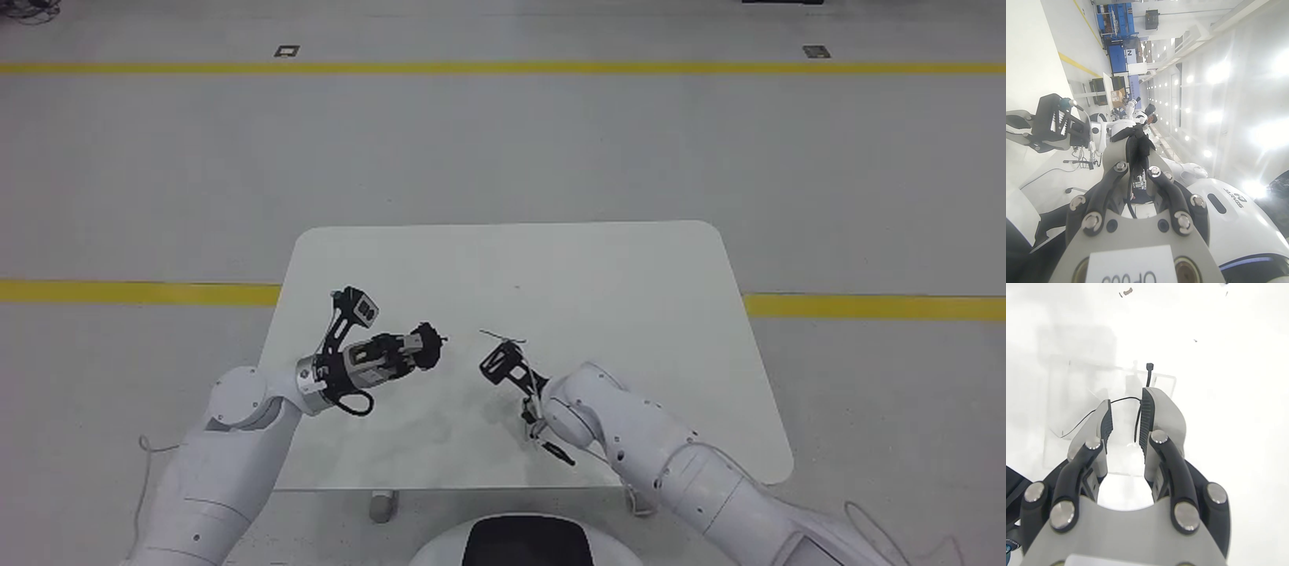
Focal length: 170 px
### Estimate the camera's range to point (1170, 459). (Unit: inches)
3.2 in.

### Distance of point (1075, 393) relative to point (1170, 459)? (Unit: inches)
4.6 in.

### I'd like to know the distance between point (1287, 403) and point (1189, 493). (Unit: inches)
8.0 in.

